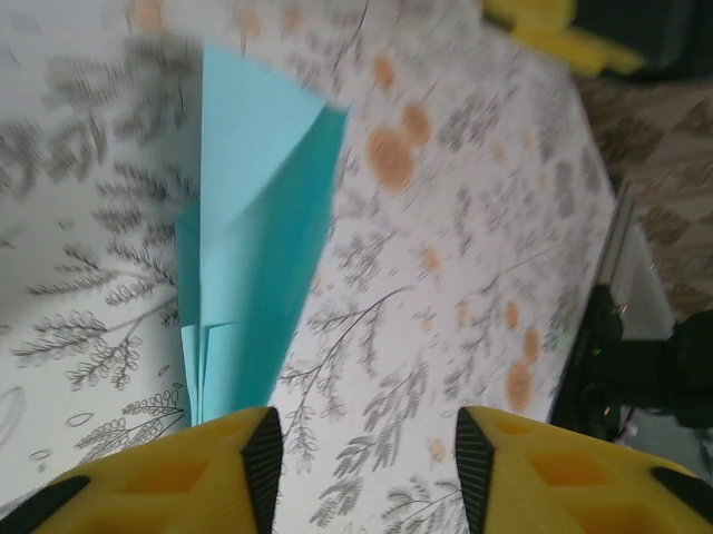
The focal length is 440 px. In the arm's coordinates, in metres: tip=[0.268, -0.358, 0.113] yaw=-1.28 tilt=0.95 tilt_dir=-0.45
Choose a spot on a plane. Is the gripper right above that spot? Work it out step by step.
Plane: at (256, 288)
Going straight down, the gripper lands at: (195, 397)
Error right in the image ~ 0.023 m
Error up in the image ~ 0.043 m
Image right, in the arm's axes = (cos(yaw), sin(yaw)) = (cos(-1.28), sin(-1.28)) = (0.287, -0.958)
Image up, in the arm's axes = (-sin(yaw), cos(yaw)) = (0.958, 0.287)
Move = error right * image right + error up * image up = 0.023 * (0.287, -0.958) + 0.043 * (0.958, 0.287) = (0.048, -0.010) m
New position = tip + move = (0.268, -0.358) + (0.048, -0.010) = (0.316, -0.368) m
Distance to move = sqrt(0.048**2 + (-0.010)**2) = 0.049 m
Lined up (within 0.02 m)? 0.049 >= 0.02, so no
